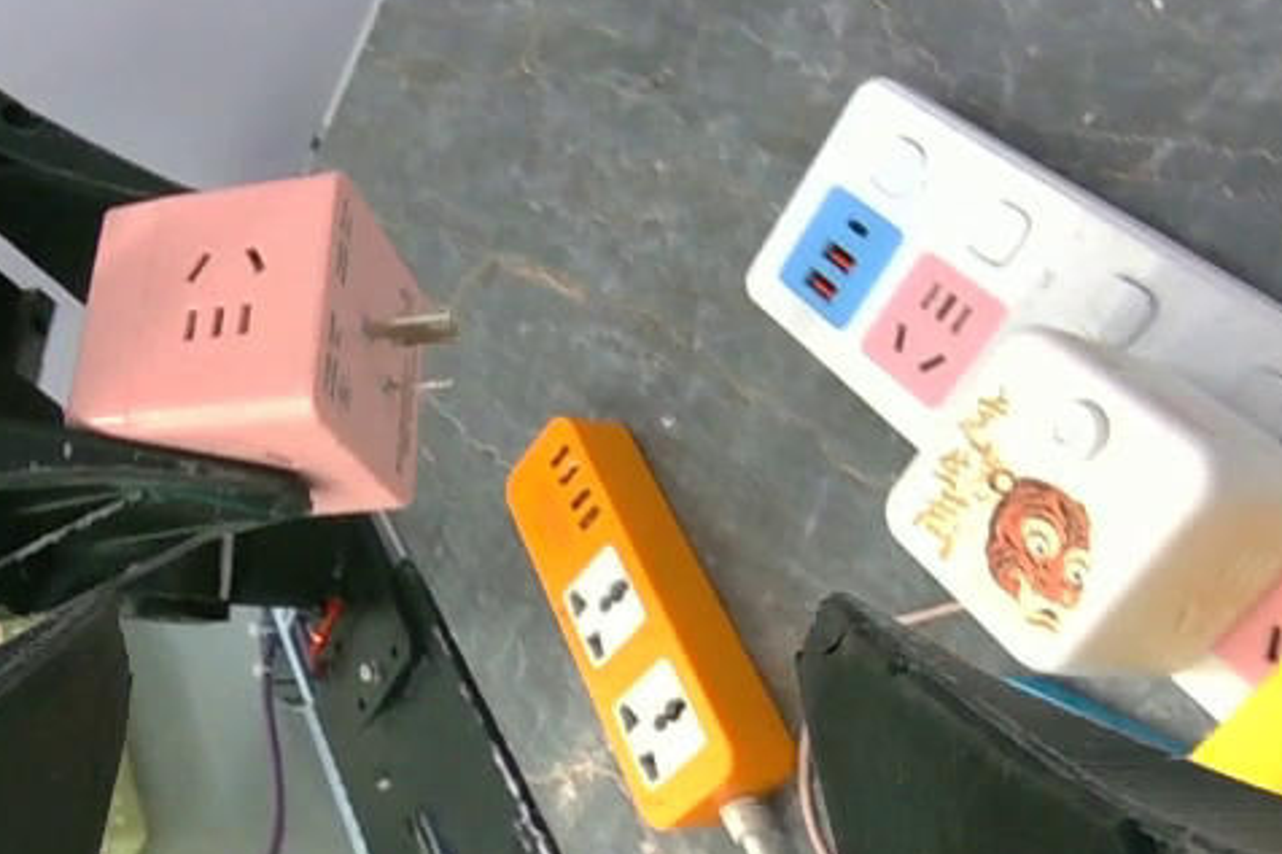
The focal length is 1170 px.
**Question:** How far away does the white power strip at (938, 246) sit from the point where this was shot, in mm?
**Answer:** 327 millimeters

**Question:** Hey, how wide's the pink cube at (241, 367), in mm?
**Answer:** 75 millimeters

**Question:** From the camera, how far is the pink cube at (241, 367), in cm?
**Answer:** 24.0 centimeters

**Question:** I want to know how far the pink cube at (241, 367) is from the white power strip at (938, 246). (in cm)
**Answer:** 20.4 centimeters

